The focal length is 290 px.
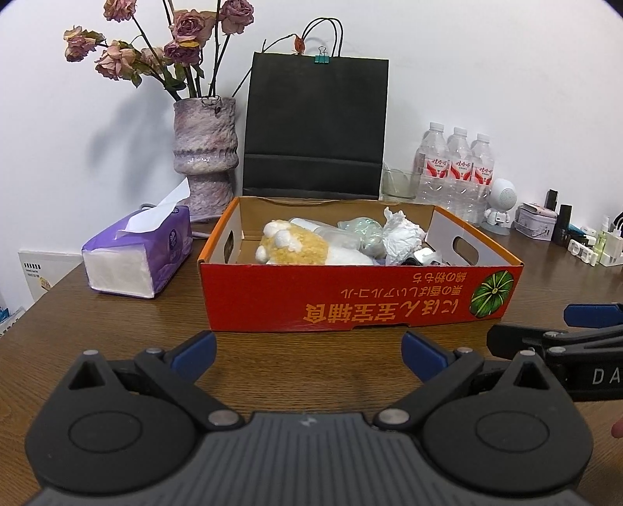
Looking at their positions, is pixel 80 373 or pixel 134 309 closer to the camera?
pixel 80 373

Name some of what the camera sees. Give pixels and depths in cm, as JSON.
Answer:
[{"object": "purple tissue pack", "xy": [140, 253], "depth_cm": 26.4}, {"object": "black paper bag", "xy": [315, 128], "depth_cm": 48.2}, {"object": "yellow plush toy", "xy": [296, 245], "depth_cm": 25.7}, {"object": "red cardboard box", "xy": [350, 299], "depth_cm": 24.5}]

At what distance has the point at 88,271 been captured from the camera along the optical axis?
0.888 feet

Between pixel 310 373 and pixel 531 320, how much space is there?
0.281 meters

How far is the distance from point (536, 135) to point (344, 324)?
759mm

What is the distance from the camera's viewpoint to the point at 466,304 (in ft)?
0.867

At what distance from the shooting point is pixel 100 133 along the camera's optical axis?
564 mm

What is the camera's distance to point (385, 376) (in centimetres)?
21.4

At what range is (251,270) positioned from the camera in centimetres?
22.3

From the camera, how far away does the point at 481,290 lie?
257 mm

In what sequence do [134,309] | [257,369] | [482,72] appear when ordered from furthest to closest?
[482,72], [134,309], [257,369]

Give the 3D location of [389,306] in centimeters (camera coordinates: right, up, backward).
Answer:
(7.2, -4.0, -25.3)

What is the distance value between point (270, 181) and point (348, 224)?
0.200 m

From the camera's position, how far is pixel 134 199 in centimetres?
64.4

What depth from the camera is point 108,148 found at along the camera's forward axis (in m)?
0.583

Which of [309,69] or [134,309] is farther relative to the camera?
[309,69]

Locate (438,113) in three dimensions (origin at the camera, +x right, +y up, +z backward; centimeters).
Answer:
(29.4, 33.7, -55.4)

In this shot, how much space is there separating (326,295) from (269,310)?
1.96 inches
